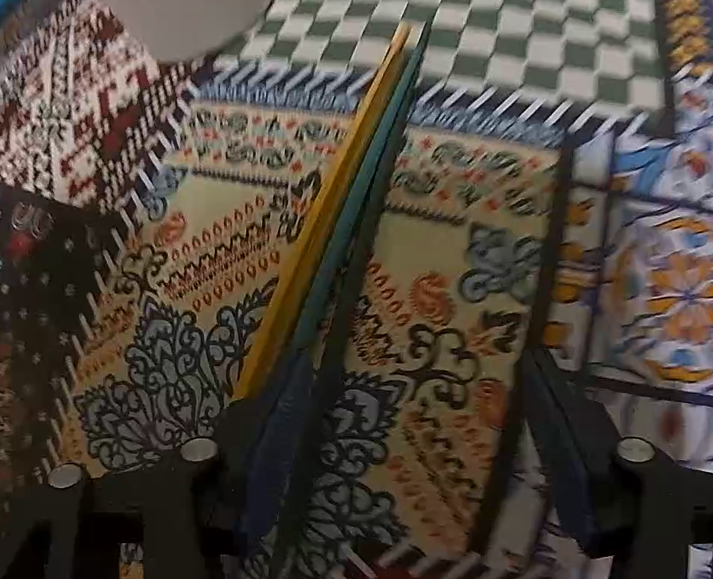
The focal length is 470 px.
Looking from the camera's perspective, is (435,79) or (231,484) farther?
(435,79)

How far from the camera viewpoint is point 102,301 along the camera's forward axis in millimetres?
183

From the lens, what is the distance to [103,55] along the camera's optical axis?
0.784 ft

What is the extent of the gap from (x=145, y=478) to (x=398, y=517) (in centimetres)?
8.5

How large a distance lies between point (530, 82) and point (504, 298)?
89 millimetres

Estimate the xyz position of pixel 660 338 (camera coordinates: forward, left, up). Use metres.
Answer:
(0.128, -0.096, -0.018)

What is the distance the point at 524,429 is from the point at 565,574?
0.167 feet

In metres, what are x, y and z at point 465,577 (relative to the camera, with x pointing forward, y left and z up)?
(0.124, -0.030, -0.090)

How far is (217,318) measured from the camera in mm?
168

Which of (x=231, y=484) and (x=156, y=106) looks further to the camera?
(x=156, y=106)

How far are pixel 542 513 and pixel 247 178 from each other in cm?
16.0

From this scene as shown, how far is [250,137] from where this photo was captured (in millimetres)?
188

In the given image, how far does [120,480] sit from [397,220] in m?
0.120

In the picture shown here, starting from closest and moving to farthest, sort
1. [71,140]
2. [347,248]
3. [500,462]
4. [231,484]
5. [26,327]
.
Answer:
[231,484] → [500,462] → [347,248] → [26,327] → [71,140]

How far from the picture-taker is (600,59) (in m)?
0.159

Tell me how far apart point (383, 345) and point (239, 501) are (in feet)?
0.279

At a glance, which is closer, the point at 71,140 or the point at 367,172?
the point at 367,172

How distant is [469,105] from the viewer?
6.59 inches

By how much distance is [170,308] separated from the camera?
0.174m

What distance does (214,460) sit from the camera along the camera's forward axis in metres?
0.078

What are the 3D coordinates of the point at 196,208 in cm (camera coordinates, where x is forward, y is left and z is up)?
(18.3, 6.6, 3.1)

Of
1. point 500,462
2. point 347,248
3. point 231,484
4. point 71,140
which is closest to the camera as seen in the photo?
point 231,484

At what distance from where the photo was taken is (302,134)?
18.2 centimetres
